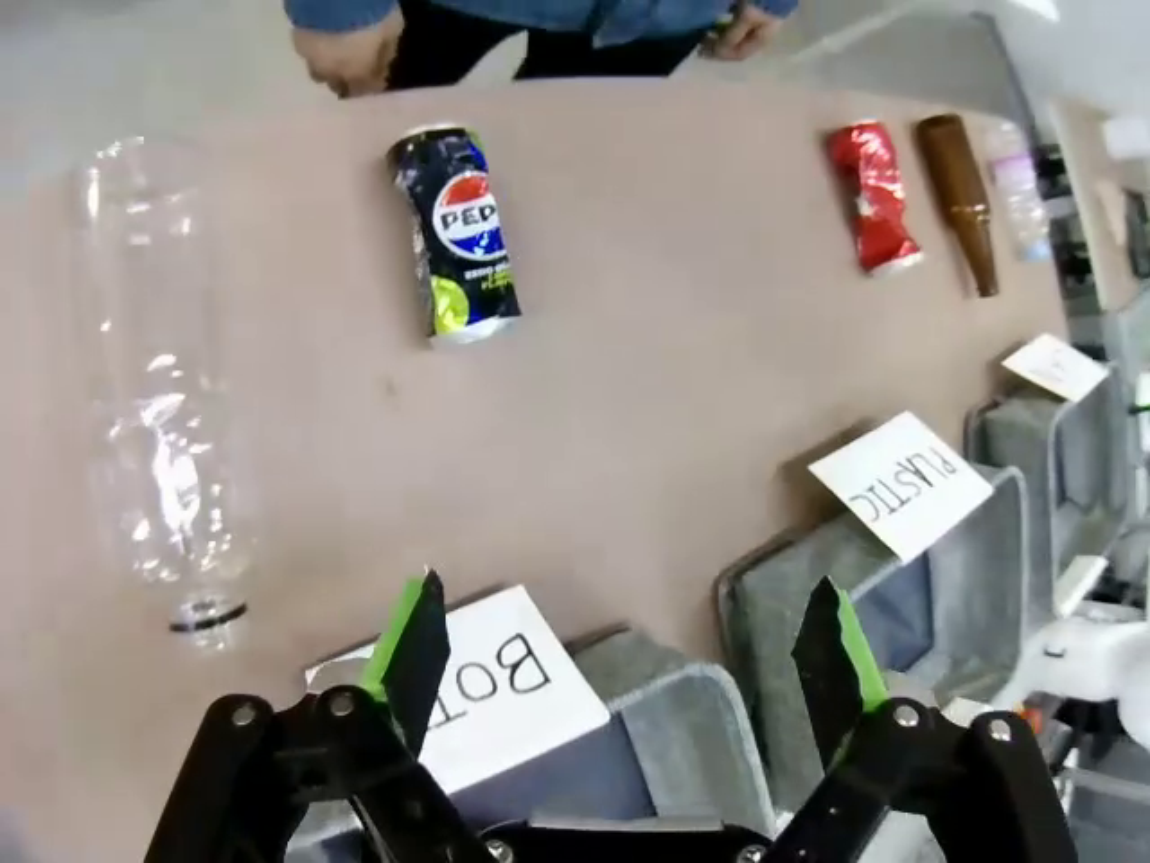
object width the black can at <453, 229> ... 0.045 m
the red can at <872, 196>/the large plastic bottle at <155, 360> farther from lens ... the red can
